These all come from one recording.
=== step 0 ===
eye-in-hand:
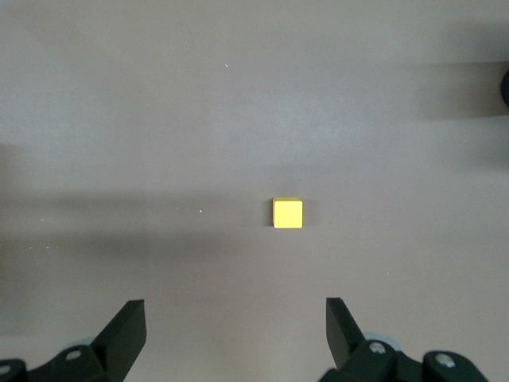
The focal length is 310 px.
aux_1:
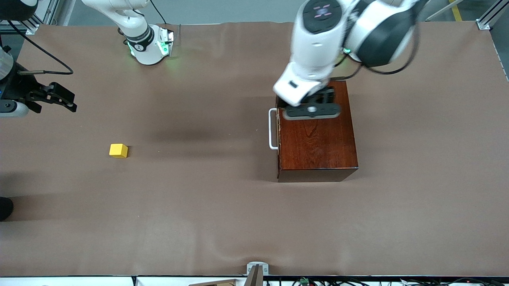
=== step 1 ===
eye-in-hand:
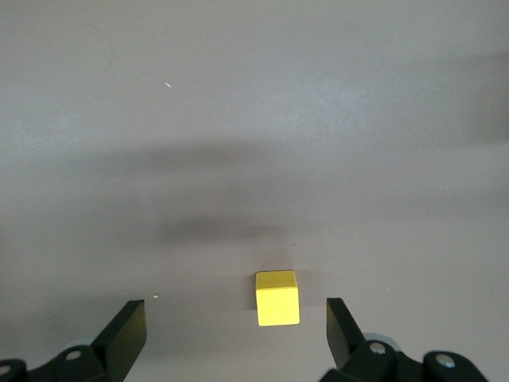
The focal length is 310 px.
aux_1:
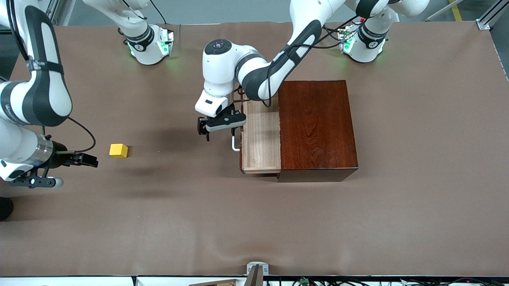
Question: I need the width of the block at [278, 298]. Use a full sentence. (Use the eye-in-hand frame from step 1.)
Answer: In reality, the block at [278, 298] is 5.2 cm wide.

